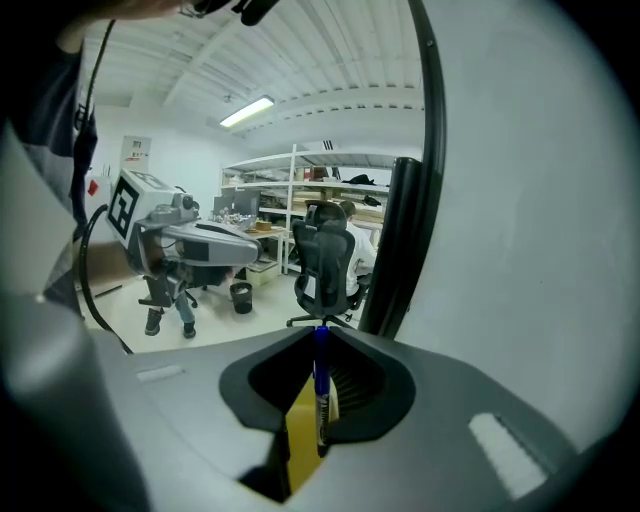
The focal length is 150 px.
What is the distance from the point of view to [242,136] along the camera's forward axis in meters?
2.694

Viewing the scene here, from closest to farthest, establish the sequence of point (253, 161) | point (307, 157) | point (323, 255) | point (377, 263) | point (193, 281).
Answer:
point (377, 263)
point (193, 281)
point (323, 255)
point (307, 157)
point (253, 161)

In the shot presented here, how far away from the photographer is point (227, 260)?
149mm

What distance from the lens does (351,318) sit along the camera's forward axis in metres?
1.506

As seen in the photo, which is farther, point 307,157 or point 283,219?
point 283,219

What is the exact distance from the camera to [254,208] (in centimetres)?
164.4

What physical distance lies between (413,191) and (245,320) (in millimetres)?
1677

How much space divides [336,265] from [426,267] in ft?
2.762

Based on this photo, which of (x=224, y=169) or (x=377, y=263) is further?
(x=224, y=169)

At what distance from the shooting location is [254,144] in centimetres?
275.7

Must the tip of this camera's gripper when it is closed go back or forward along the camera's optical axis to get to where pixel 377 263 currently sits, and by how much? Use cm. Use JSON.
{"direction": "forward", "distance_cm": 2.9}

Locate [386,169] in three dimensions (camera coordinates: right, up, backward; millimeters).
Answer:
(935, 1226, -1913)

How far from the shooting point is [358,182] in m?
1.632

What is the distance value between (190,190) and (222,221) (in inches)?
42.35

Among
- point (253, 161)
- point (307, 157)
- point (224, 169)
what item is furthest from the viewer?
point (224, 169)

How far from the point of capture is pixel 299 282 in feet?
3.965

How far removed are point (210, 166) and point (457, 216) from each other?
3563mm

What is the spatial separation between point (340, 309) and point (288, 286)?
114.4 cm

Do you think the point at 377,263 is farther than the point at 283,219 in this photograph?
No

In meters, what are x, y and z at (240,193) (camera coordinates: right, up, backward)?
(-1.182, 0.897, -1.975)

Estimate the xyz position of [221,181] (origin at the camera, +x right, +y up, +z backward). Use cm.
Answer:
(-205.2, 150.7, -260.9)

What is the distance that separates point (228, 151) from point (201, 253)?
12.229 ft

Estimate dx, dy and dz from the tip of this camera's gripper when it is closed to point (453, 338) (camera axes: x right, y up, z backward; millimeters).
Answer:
(101, -7, 27)

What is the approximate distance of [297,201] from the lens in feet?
6.529

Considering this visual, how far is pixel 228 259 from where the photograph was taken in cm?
14.9

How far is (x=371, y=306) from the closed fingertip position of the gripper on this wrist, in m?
0.065

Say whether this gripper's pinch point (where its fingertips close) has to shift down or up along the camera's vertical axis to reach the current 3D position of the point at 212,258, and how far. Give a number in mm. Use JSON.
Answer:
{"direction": "up", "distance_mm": 49}
